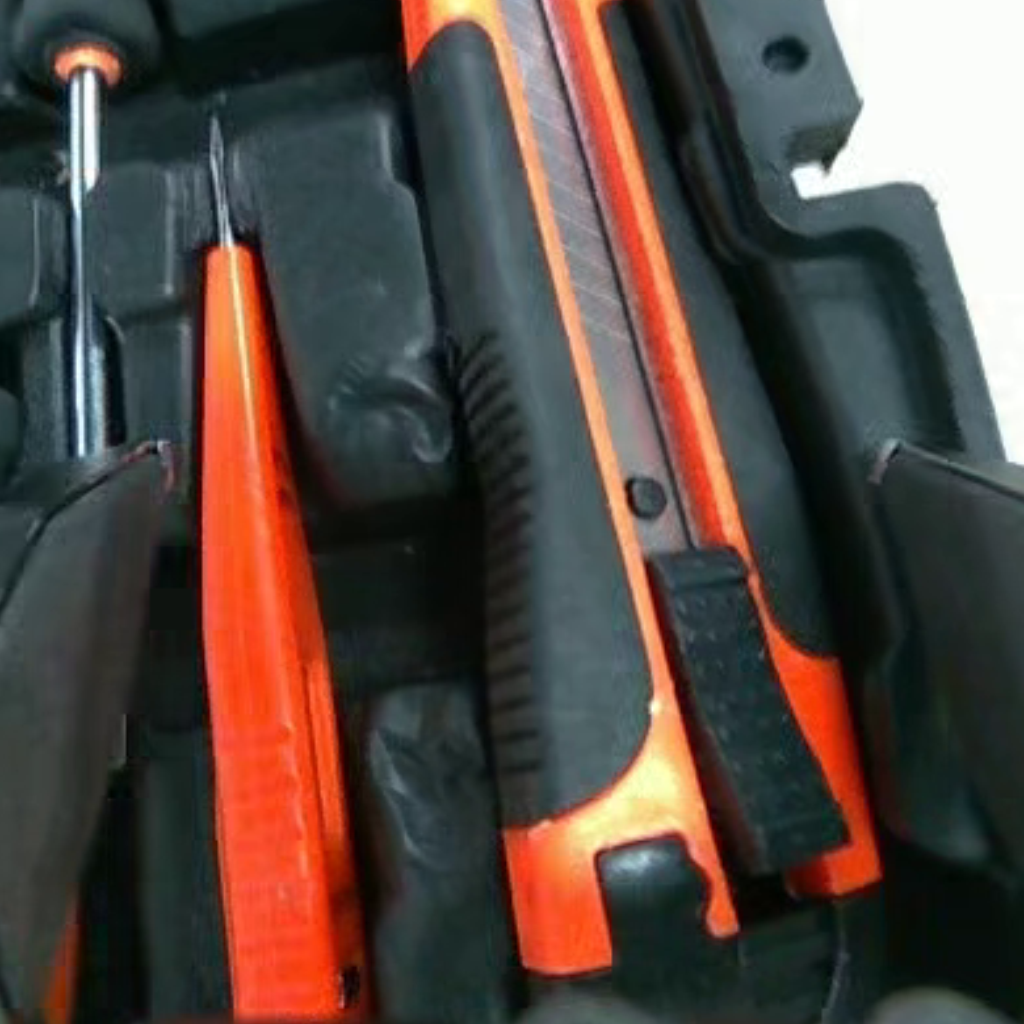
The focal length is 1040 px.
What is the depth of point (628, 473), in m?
0.112
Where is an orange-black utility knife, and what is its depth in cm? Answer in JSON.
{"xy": [576, 500], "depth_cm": 10.5}
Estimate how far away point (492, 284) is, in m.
0.115
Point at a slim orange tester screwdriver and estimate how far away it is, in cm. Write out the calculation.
Position in the image: (258, 683)
Edges: (200, 580), (312, 569)
Size in pixels = √((312 − 200)² + (580 − 569)²) = 113 px
Actual size ≈ 1.3 cm
Depth = focal length × actual size / size in pixels = 1040 × 1.3 / 113 = 12.0 cm
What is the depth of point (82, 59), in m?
0.142
